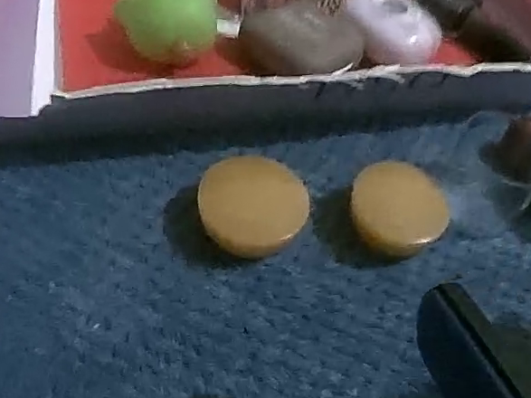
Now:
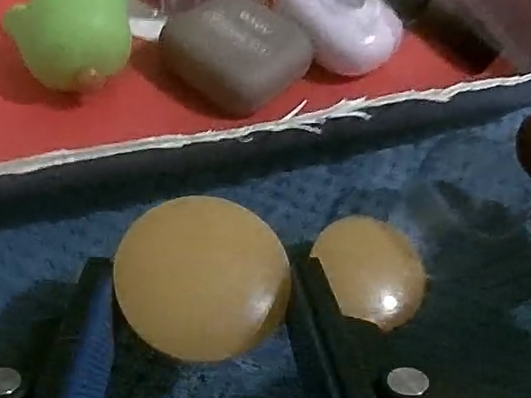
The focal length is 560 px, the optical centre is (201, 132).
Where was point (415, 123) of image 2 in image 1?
[448, 105]
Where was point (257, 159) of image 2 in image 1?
[314, 121]
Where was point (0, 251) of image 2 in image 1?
[100, 173]
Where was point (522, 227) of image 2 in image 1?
out of view
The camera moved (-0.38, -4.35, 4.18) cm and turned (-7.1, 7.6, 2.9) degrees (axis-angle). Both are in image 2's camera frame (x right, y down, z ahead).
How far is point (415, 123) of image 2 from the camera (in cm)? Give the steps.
Same point in image 1: (448, 105)
Lens distortion: too large to triangulate
Depth by eye ~ 20.6 cm
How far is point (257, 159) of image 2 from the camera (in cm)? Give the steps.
Same point in image 1: (314, 121)
Lens distortion: small
Without the rotation = (314, 121) rotated by (7.1, -7.6, -2.9) degrees = (237, 48)
Parallax in y = 48 - 159 = -111 px
Pixels from centre = 48 - 132 = -84 px
Depth = (focal length * move down - pixels from centre * move ahead) / parallax = (560 * (-4.35) - (-84) * 4.18) / (-111) = (-2436 - (-351.12)) / (-111) = -2084.88 / (-111) = 18.8 cm
